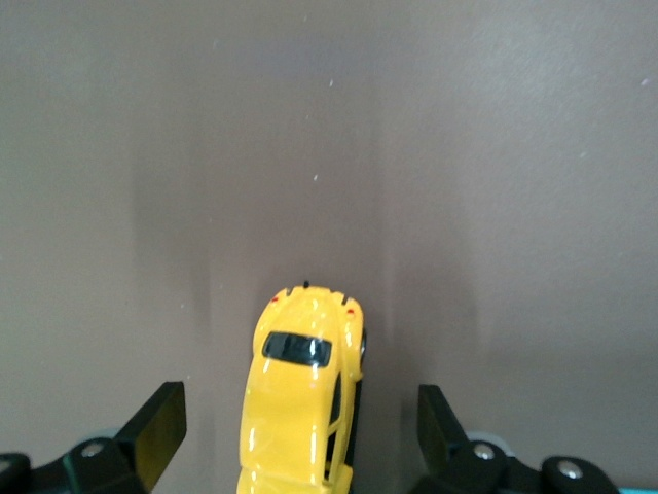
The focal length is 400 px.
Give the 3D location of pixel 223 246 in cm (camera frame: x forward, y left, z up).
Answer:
(19.0, 5.1, 0.1)

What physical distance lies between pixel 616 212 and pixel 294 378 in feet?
0.452

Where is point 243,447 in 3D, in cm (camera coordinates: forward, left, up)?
(14.6, 3.3, -7.3)

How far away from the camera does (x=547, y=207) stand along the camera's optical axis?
0.517 ft

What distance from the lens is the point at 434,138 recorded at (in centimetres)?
16.7

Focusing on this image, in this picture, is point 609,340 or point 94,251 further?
point 94,251

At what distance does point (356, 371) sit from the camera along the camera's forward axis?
6.17 inches

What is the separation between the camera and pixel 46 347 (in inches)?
8.42

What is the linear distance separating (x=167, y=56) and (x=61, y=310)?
5.68 inches

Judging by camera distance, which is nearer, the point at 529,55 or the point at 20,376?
the point at 529,55

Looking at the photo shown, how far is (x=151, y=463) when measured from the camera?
12.1 centimetres

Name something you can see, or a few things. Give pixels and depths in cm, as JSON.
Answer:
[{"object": "car", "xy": [303, 400], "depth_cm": 14.1}]

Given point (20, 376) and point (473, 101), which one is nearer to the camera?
point (473, 101)

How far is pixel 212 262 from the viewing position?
19.1 centimetres

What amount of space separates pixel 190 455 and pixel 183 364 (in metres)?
0.045

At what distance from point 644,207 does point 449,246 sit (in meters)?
0.073

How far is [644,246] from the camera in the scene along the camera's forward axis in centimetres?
15.0

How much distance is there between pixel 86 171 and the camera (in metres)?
0.207
